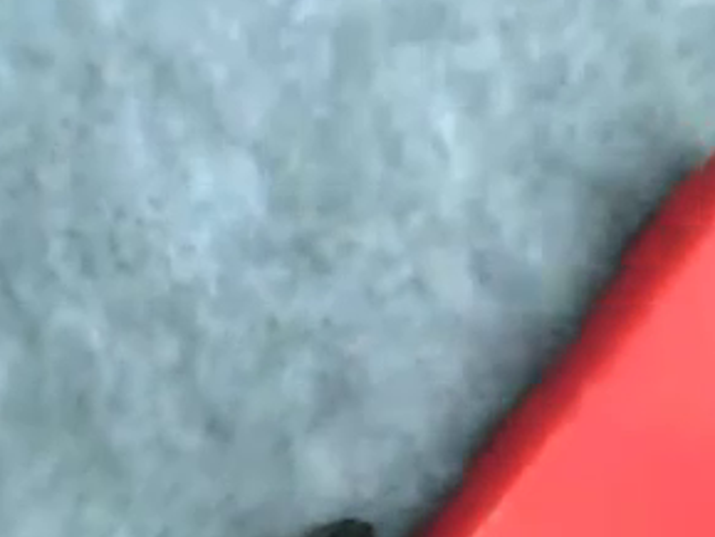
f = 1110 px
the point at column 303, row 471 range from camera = 12.2 centimeters
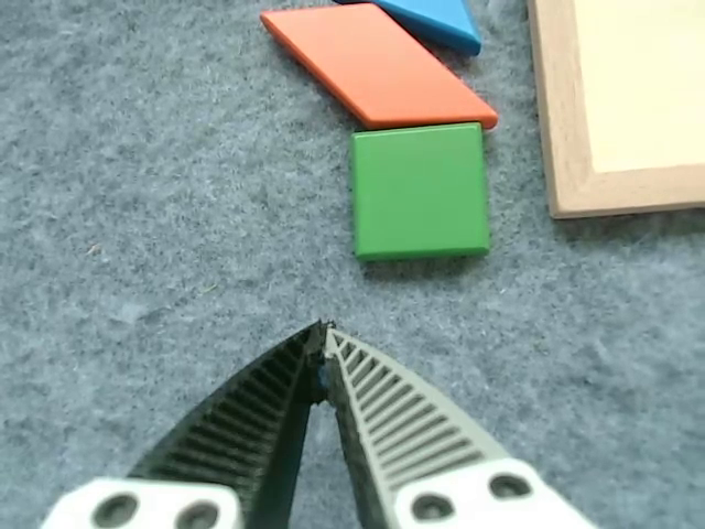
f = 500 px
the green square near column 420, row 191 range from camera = 13.0 centimeters
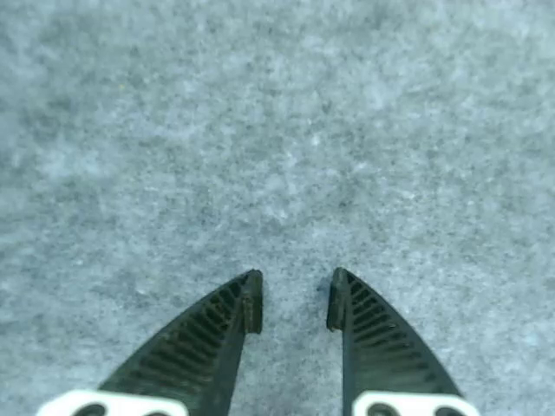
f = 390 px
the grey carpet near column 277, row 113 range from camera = 11.6 centimeters
